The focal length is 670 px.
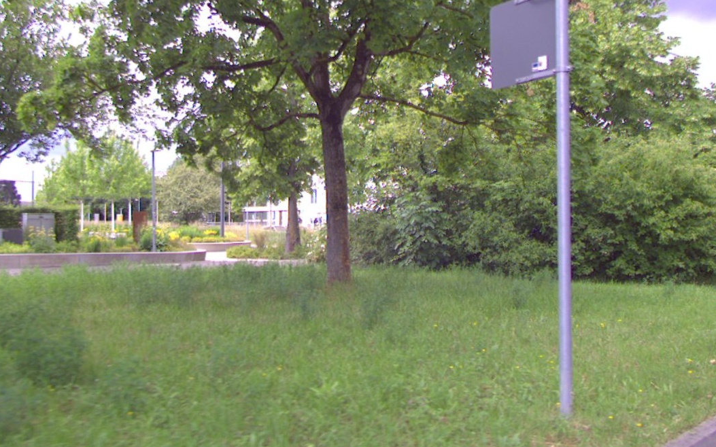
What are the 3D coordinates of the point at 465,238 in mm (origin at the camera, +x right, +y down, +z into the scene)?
(2801, 378, 18429)

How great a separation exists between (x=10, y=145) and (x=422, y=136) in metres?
12.9

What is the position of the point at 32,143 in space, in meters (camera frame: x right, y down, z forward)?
(-9.50, -2.24, 18.75)

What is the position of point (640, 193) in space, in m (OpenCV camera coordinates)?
(6.21, -0.65, 15.81)

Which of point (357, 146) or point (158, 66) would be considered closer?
point (158, 66)

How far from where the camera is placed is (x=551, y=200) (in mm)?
16633

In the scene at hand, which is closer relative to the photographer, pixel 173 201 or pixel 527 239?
pixel 527 239

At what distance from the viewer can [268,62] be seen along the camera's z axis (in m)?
14.3

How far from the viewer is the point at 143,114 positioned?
22674mm

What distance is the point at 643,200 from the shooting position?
15.8 m

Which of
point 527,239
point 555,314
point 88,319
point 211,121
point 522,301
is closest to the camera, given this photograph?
point 88,319

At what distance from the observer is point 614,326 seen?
27.5 ft

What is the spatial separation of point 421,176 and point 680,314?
440 inches

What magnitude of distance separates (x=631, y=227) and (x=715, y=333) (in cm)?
934

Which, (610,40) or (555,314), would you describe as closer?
(555,314)

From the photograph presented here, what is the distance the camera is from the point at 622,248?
59.7ft

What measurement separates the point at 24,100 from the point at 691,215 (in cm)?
1585

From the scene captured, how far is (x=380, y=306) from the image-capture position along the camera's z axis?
28.4 ft

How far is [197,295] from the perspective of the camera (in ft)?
34.4

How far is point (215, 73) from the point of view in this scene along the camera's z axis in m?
12.2

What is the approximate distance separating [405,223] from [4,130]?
13314 millimetres

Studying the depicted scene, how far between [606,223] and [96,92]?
1205cm

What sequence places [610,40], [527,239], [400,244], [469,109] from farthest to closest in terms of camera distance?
[610,40] > [400,244] > [527,239] > [469,109]
